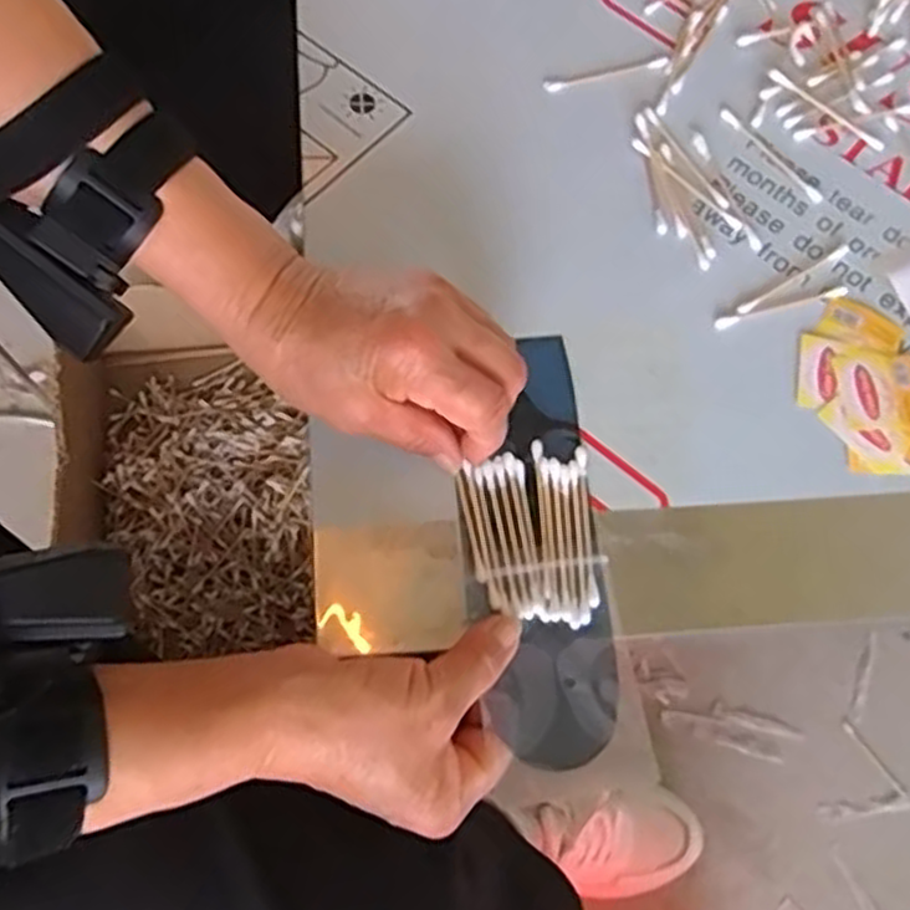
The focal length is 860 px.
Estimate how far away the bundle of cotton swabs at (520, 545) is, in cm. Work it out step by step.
Edge pixels: (537, 439), (537, 620)
Physical size ~ 8.0 cm
Apparent size = 620 - 439 = 181 px
Depth = focal length * physical size / apparent size = 860 * 8.0 / 181 = 38.0 cm
